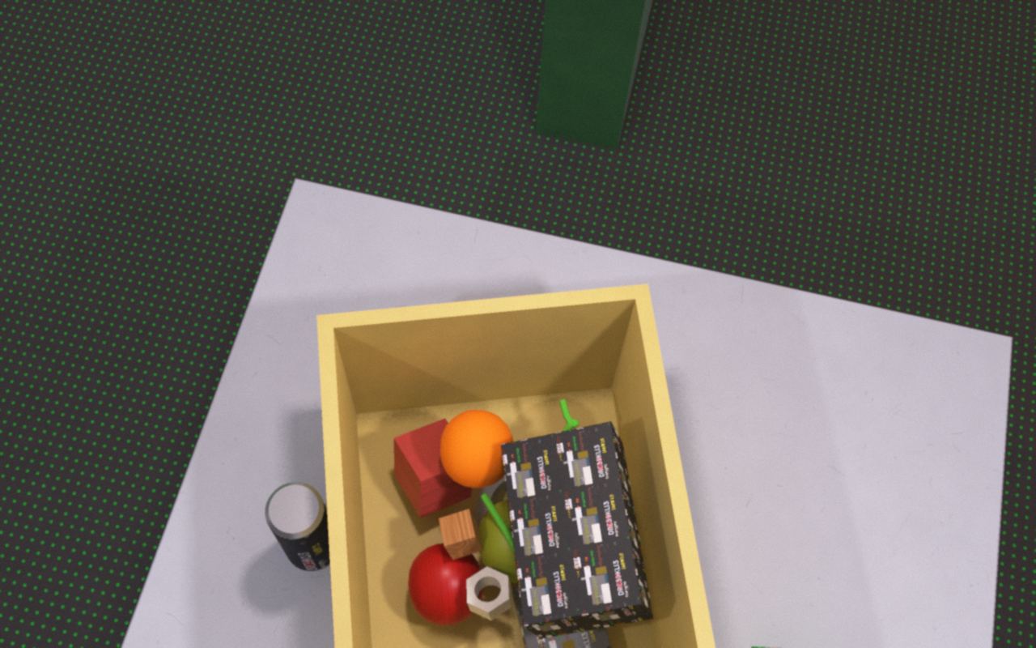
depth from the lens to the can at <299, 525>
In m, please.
1.06
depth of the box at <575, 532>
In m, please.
1.02
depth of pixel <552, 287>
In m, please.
1.32
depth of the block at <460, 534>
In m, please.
1.09
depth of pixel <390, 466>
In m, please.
1.23
